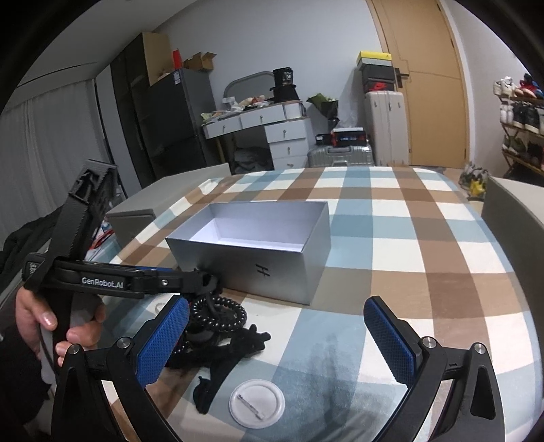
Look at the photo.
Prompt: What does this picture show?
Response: A hand-held gripper reaches over a table with a checked cloth, where an open grey box, some black items and a small round white object are sitting.

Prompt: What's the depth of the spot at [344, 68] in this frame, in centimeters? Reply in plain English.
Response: Roughly 144 cm.

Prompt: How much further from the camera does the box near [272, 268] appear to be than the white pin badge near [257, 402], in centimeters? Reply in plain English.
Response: Around 6 cm, I think.

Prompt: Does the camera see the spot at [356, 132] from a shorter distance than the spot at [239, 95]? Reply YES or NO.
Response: YES

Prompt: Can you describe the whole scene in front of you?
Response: You are looking across a table covered in a blue, brown and white checked cloth, with an open grey box, a pile of black items and a round white object on it. A hand on the left holds a black tool with a long arm. Behind the table are a desk with drawers, a dark cabinet, suitcases, a wooden door and a rack of shoes.

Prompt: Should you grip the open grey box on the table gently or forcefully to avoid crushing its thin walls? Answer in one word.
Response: Gently

